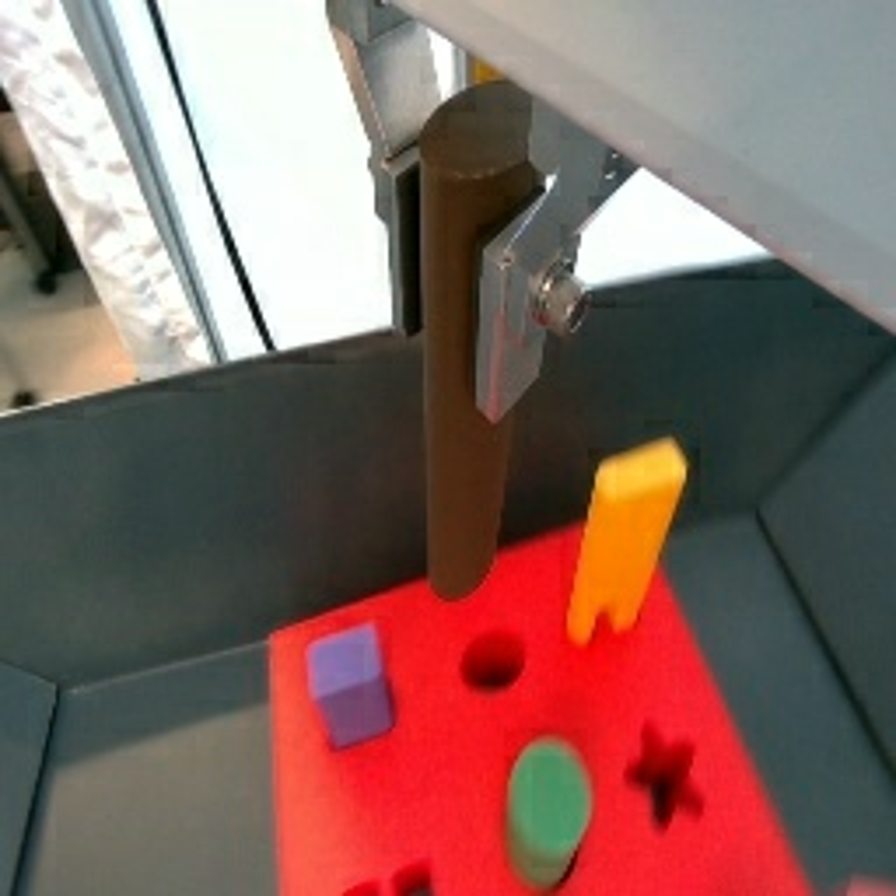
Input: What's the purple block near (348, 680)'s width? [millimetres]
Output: 33 millimetres
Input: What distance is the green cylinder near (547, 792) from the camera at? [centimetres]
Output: 21.9 centimetres
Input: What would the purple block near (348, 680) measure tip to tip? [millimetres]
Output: 50 millimetres
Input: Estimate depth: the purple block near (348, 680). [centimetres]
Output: 24.7 centimetres
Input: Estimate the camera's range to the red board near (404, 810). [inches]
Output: 10.4 inches
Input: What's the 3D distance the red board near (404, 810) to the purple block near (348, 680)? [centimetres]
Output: 6.2 centimetres
